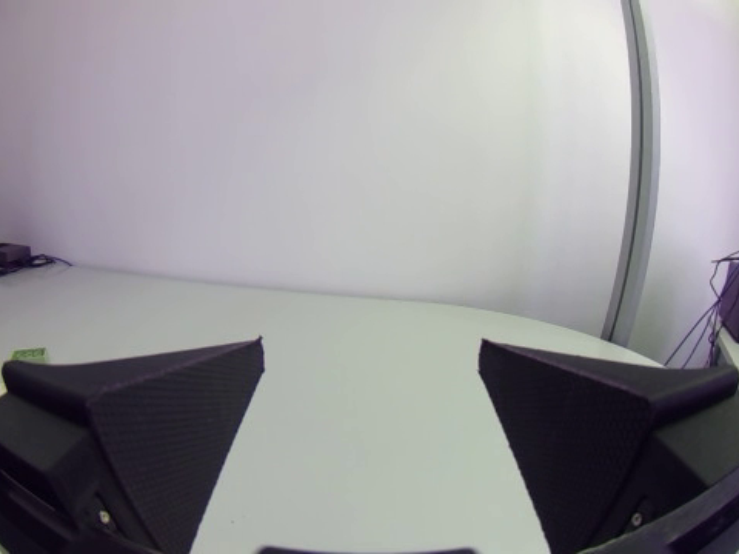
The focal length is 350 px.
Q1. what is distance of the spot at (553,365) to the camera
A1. ~7.2 centimeters

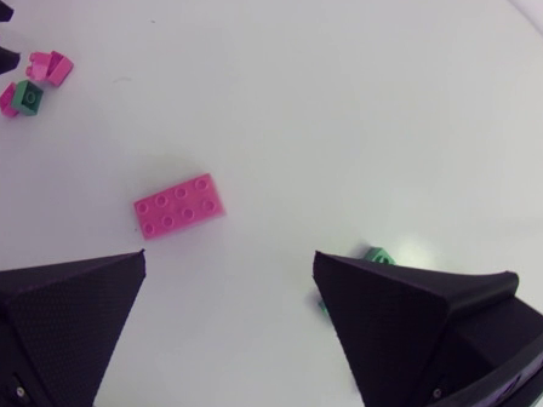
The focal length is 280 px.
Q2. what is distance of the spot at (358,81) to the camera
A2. ~22.6 centimeters

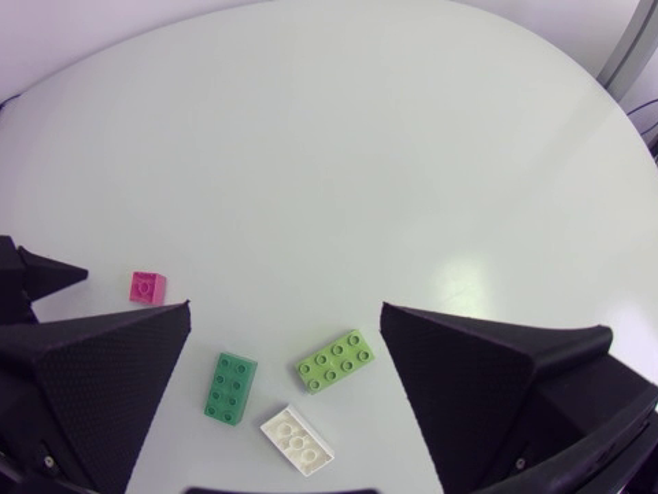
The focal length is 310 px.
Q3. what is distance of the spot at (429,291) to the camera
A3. ~28.5 centimeters

